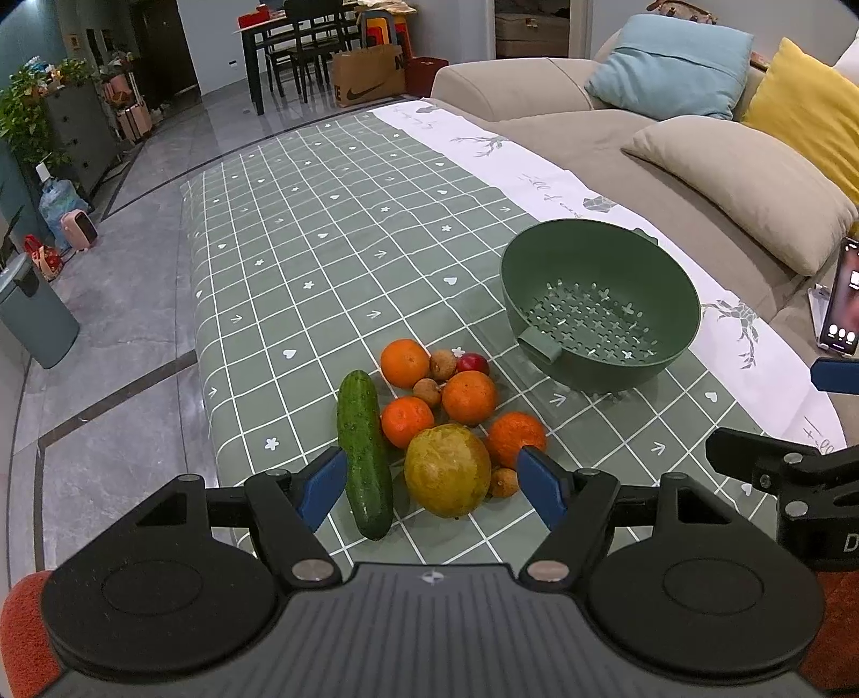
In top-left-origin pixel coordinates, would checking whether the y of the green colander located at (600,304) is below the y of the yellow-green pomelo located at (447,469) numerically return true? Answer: yes
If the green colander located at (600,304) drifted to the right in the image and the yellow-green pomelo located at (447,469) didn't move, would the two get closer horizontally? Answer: no
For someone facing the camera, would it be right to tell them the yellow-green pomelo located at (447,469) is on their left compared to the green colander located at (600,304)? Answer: no
